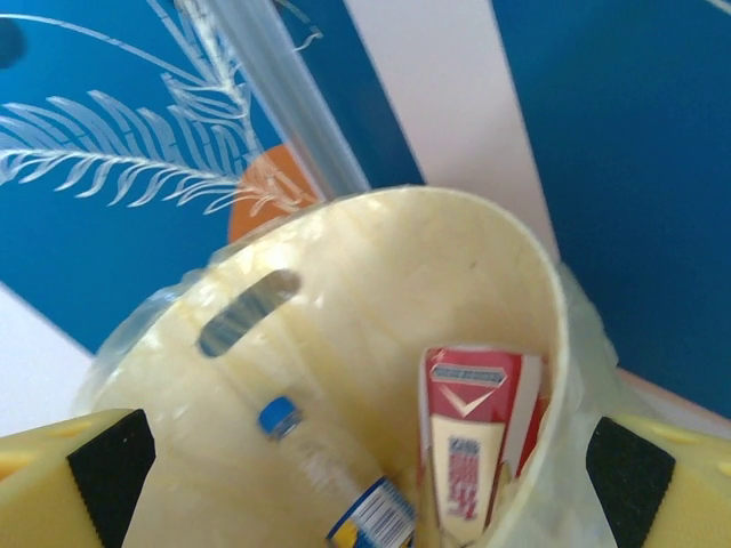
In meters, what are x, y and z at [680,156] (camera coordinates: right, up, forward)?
(0.124, 0.046, 0.174)

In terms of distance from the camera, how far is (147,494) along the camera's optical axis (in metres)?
0.254

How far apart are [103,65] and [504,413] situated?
362 millimetres

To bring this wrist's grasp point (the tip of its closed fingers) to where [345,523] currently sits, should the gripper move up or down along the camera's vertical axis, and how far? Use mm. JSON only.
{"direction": "down", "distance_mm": 120}

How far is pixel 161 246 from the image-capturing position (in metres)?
0.389

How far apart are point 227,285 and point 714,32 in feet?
0.935

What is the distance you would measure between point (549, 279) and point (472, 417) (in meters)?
0.088

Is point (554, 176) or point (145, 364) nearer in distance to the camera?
point (554, 176)

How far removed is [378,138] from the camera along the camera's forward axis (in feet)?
1.163

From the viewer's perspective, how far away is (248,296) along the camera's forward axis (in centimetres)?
32.8

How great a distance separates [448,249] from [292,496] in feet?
0.656

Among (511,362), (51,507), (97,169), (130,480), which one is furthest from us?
(97,169)

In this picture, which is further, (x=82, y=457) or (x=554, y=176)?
(x=554, y=176)

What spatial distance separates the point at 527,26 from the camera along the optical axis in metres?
0.189

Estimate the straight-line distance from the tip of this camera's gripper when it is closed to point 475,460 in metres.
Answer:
0.144

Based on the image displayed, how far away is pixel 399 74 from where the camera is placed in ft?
0.914

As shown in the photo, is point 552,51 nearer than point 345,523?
Yes

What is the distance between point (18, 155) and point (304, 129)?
217 millimetres

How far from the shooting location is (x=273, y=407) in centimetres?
33.7

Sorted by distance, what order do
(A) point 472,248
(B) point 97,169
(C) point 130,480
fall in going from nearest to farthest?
(C) point 130,480
(A) point 472,248
(B) point 97,169

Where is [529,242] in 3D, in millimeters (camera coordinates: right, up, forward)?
(73, 14, 197)

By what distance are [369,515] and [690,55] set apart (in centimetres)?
27.4

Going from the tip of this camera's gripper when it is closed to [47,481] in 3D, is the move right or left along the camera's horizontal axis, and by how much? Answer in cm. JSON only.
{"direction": "left", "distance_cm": 4.8}

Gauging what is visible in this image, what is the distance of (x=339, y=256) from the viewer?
1.068ft

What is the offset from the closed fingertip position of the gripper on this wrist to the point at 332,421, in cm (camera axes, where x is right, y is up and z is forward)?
(-2.6, -8.4, 26.4)

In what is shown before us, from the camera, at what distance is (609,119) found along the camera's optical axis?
188 mm

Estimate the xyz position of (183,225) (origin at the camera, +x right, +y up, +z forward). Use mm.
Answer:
(-158, 43, 393)
